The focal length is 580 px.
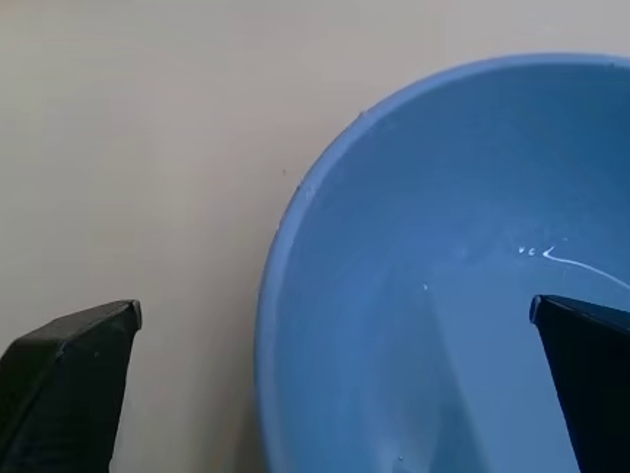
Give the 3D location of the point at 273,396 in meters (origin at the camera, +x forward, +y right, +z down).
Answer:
(0.081, -0.006, 0.023)

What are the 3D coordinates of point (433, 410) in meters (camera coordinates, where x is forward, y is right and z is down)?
(0.126, 0.026, 0.039)

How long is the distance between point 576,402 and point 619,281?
7.5 cm

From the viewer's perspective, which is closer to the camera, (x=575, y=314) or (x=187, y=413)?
(x=575, y=314)

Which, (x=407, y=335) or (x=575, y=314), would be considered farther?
(x=407, y=335)

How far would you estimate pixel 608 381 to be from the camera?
7.8cm

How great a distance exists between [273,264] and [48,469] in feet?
0.135

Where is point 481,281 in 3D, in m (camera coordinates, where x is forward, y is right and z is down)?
(0.144, 0.042, 0.011)

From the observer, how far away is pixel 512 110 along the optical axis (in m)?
0.127

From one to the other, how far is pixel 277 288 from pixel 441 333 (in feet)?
0.200

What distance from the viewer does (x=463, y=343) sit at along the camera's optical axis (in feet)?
0.444

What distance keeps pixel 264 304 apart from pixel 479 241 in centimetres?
7.5

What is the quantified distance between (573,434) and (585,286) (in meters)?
0.069

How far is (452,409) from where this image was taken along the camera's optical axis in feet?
0.417

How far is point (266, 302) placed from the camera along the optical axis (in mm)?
88

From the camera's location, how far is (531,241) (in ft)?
0.488

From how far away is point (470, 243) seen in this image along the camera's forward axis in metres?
0.144

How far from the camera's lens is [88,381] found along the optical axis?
78 mm

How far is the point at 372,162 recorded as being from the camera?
11.0 cm

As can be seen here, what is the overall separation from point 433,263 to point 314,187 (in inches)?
2.18
